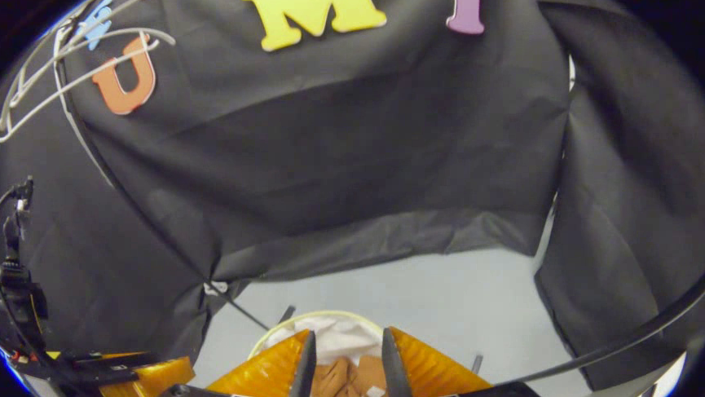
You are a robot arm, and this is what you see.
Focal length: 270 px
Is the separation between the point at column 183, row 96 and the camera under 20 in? No.
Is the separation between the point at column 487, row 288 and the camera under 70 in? Yes.
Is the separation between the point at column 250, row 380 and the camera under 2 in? No.
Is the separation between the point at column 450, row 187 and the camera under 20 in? No.
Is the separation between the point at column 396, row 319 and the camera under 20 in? No.
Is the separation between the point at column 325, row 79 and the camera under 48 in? Yes.
